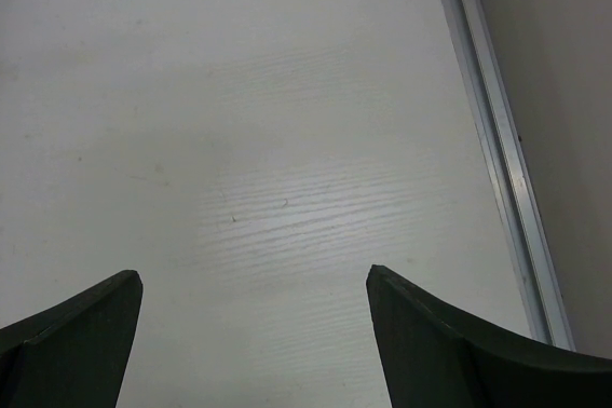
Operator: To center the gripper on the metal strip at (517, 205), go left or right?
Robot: right
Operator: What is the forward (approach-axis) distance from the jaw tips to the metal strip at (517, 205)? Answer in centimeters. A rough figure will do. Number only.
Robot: 12
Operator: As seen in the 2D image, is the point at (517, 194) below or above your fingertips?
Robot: above
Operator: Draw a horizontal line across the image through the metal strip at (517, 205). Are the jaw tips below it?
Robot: yes
